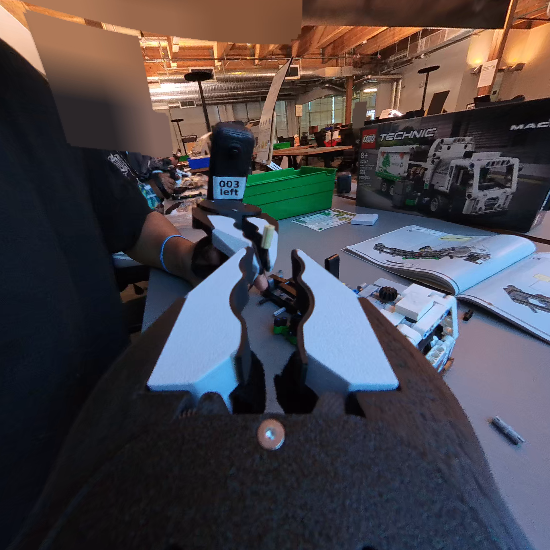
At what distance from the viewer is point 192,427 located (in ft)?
0.166

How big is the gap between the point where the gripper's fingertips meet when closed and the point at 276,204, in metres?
0.473

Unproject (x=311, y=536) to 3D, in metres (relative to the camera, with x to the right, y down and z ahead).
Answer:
(0.006, 0.042, 0.037)

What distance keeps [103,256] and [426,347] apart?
0.340m

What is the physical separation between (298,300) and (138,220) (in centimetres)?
40.1

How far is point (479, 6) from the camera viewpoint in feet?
13.331

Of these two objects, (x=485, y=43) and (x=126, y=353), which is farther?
(x=485, y=43)

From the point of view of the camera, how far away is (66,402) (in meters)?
0.197

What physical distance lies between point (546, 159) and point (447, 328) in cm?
37.3

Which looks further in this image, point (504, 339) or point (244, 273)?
point (504, 339)

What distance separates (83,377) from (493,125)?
655 millimetres

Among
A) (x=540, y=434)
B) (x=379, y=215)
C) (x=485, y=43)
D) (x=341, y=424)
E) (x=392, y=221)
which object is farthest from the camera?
(x=485, y=43)

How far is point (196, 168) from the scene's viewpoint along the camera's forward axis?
2.706 meters

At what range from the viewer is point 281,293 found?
12.26 inches

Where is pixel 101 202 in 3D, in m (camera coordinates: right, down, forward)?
(-0.259, -0.108, 0.345)

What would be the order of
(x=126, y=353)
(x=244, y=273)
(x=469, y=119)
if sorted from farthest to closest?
1. (x=469, y=119)
2. (x=244, y=273)
3. (x=126, y=353)

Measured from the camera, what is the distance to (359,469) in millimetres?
44

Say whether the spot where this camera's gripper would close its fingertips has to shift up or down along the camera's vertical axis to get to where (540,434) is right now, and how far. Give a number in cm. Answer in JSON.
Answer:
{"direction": "down", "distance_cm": 11.7}

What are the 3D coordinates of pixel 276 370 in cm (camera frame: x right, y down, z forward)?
(0.2, 8.8, 21.3)

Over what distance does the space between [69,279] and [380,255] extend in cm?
40.5

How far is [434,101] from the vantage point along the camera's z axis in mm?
4016

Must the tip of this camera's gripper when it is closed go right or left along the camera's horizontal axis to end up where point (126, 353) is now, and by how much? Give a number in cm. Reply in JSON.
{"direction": "left", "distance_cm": 4.5}

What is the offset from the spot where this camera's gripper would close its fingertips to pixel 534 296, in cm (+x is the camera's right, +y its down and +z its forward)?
(27.5, 3.8, 9.2)

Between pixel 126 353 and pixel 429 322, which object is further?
pixel 429 322

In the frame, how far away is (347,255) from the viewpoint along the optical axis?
395 millimetres

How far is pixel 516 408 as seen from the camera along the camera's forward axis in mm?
163

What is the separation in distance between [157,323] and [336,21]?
551.4 centimetres
